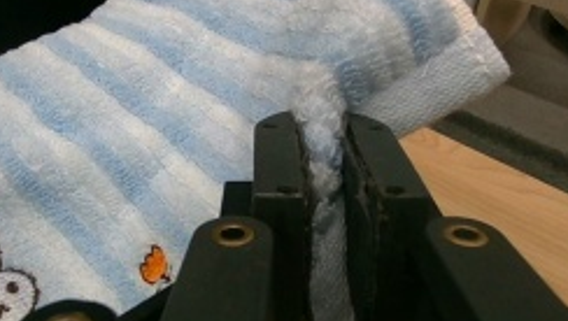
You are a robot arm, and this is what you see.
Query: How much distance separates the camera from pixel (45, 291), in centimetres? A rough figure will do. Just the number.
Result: 11
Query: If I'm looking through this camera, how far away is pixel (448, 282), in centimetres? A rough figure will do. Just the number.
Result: 6
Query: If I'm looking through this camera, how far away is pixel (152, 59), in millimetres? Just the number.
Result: 149
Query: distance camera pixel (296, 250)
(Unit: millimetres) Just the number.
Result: 80
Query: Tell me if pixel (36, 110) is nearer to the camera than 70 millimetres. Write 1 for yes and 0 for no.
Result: 0
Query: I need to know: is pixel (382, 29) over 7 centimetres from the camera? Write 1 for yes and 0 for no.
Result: 1
